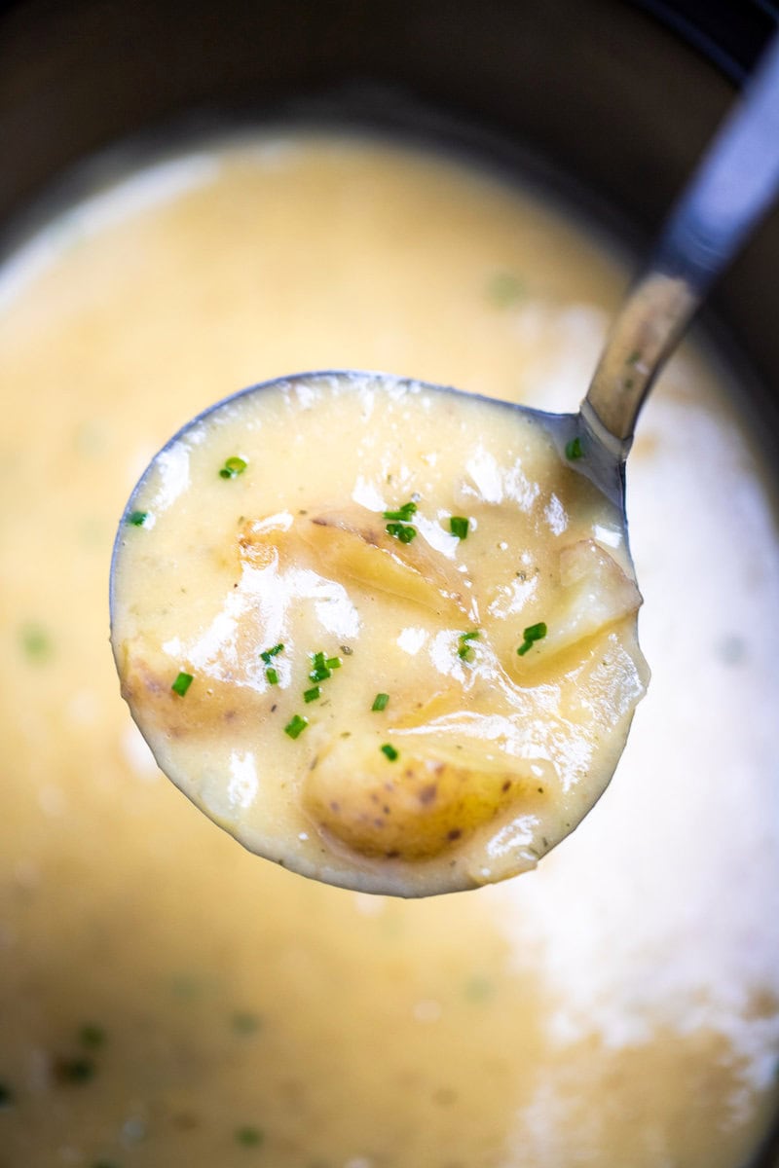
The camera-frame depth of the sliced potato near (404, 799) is 29.3 cm.
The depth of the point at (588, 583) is 31.0 cm.
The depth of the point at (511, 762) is 30.4 cm.
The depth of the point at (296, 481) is 32.2 cm.
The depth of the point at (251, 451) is 32.4 cm.
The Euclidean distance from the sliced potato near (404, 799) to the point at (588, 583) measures 5.2 cm.
